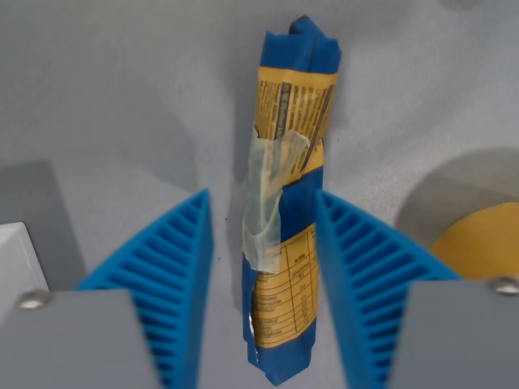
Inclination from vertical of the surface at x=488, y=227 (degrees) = 4
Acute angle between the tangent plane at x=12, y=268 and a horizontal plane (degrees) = 88
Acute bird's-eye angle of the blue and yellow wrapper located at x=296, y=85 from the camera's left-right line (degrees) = 89
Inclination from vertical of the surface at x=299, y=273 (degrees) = 42
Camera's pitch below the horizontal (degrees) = 69
